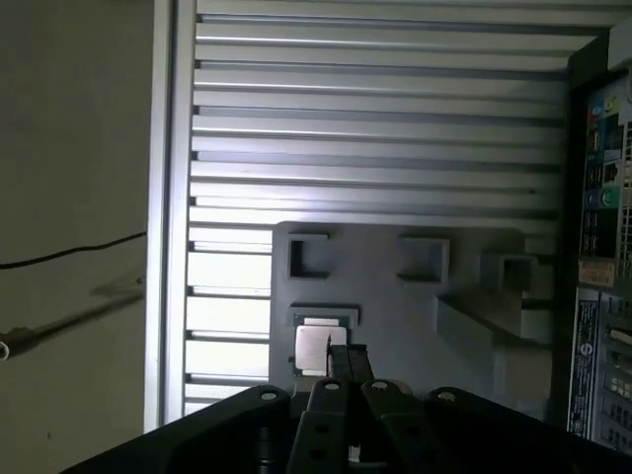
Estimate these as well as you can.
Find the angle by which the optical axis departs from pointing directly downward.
2°
